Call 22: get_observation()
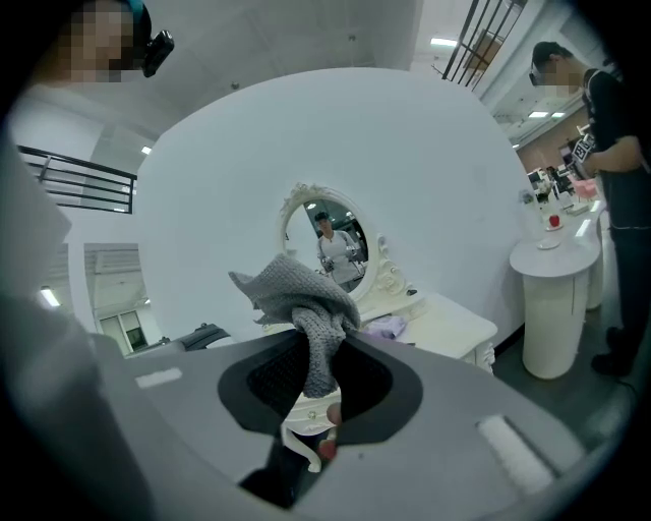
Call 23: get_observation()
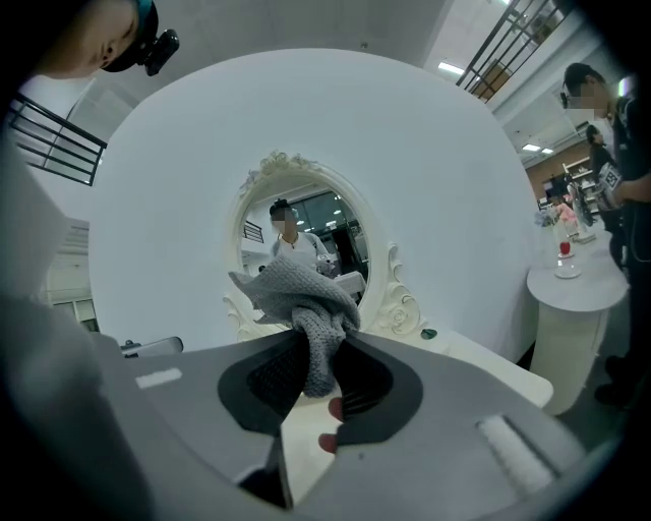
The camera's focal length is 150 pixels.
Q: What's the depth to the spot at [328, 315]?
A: 0.10 m
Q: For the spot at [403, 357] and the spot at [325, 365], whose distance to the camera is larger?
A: the spot at [325, 365]
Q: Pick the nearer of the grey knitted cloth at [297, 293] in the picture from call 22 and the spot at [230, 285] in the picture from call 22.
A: the grey knitted cloth at [297, 293] in the picture from call 22
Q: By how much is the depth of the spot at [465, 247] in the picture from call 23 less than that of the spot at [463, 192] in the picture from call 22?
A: 0.21 m
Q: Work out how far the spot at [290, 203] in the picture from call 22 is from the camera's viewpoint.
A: 0.83 m
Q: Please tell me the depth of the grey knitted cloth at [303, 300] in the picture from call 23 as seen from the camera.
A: 0.10 m
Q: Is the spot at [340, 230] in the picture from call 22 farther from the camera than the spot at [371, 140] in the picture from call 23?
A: yes
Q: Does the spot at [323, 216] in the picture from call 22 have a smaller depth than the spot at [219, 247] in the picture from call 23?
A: no
